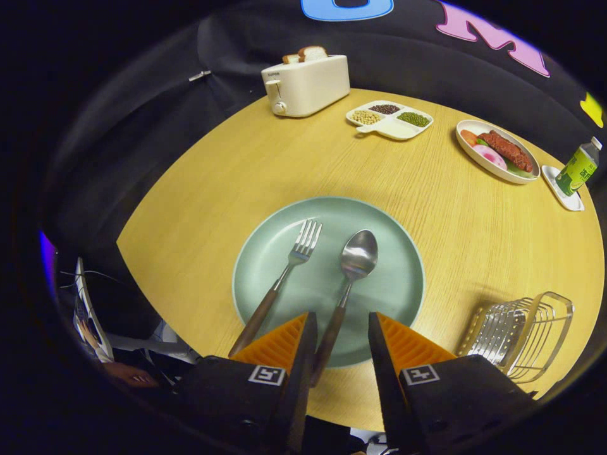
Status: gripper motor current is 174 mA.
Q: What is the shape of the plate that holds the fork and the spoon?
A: Round
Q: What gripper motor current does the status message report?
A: The reported gripper motor current is 174 mA.
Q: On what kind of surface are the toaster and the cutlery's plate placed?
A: They are placed on a light wooden-looking tabletop.
Q: distance from camera to pixel (388, 145)?
A: Approx. 12.5 inches
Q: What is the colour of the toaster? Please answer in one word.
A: White
Q: I'd like the distance from the camera to pixel (207, 150).
A: Approx. 17.4 inches
Q: How far away does the steel spoon at (350, 278) sit from the point where this was shot?
A: Approx. 8.0 inches
